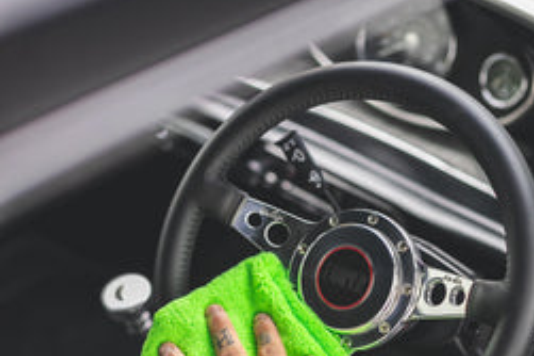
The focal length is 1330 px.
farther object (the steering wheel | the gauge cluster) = The gauge cluster.
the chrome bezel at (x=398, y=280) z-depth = 1088 millimetres.
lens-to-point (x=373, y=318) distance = 1085 millimetres.
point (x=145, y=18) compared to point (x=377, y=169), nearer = Point (x=145, y=18).
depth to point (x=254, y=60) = 921 millimetres.
